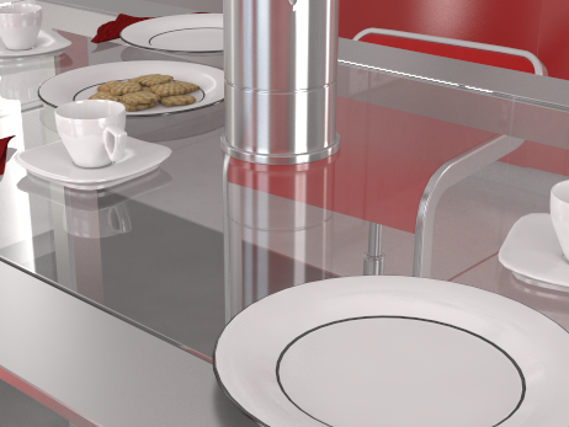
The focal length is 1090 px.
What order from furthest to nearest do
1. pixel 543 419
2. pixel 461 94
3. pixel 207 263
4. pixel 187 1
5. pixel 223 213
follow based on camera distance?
pixel 187 1, pixel 461 94, pixel 223 213, pixel 207 263, pixel 543 419

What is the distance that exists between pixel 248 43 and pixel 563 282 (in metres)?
0.36

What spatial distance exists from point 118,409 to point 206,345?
9 cm

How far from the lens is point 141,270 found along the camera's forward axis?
2.54ft

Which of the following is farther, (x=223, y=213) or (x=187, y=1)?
(x=187, y=1)

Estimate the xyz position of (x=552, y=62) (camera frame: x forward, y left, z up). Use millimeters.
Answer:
(3455, -823, 467)

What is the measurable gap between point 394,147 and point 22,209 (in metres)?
0.35

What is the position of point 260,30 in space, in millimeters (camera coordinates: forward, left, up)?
(942, 21, 158)

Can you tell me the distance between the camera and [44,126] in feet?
3.56

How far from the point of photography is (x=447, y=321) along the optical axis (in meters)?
0.70

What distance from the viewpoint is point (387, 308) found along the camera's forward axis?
2.34 ft

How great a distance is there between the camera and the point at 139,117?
1.11 m

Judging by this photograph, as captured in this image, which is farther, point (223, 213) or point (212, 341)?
point (223, 213)

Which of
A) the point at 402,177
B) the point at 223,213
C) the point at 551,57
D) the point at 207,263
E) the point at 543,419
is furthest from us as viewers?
the point at 551,57

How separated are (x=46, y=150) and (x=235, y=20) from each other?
0.68ft

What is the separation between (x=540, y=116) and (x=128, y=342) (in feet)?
1.93

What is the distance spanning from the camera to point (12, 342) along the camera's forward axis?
2.21 ft

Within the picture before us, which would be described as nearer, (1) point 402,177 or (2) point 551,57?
(1) point 402,177

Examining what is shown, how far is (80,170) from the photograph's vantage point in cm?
94

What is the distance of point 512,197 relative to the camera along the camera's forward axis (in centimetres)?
91

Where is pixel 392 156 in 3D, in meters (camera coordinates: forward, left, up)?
(1.00, -0.10, 0.05)

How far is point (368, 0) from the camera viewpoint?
3.84 metres

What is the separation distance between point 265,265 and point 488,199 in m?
0.22
